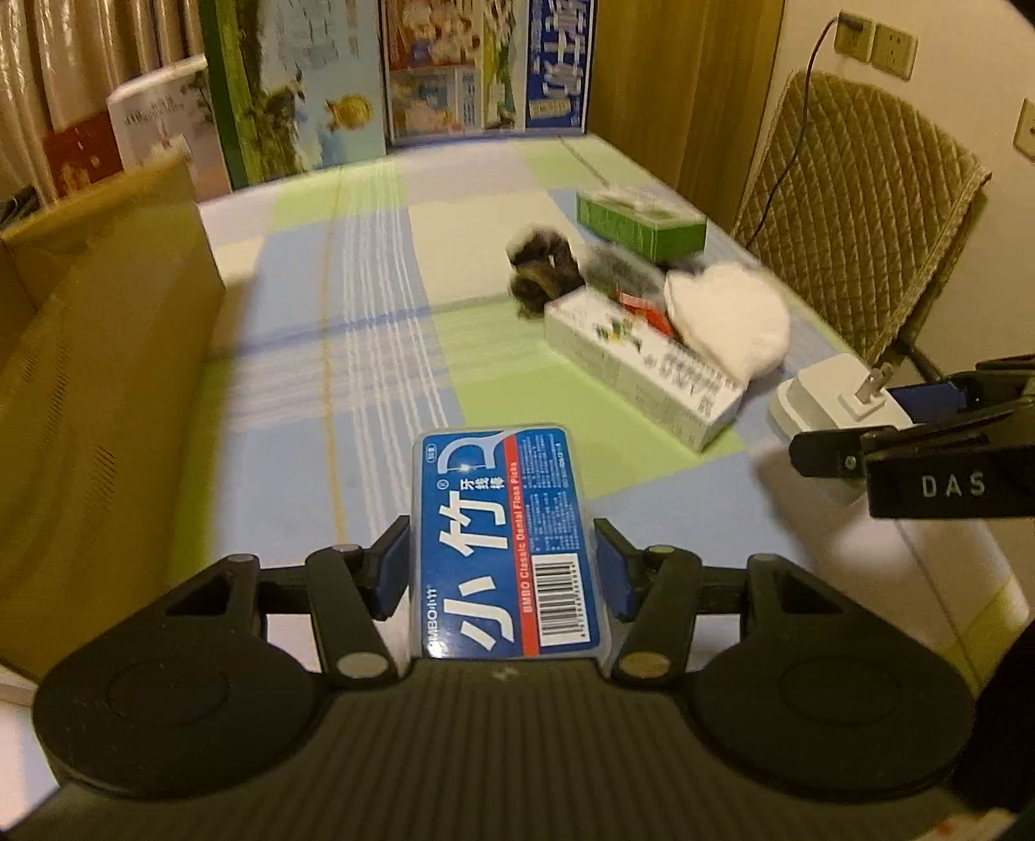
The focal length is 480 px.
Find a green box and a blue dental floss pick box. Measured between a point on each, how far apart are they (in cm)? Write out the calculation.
Green box: pixel (638, 220), depth ≈ 34.8 cm
Blue dental floss pick box: pixel (505, 531), depth ≈ 13.2 cm
Gap in the image plane ≈ 20.9 cm
Depth gap = 34.8 - 13.2 = 21.6 cm
Distance = √(gap in the image plane² + depth gap²) = √(20.9² + 21.6²) = 30.1 cm
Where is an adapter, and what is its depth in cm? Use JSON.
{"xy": [835, 395], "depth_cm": 17.6}
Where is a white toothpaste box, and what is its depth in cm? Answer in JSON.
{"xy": [641, 369], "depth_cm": 26.1}
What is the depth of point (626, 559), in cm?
10.9
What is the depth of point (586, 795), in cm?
3.8
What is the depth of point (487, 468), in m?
0.147
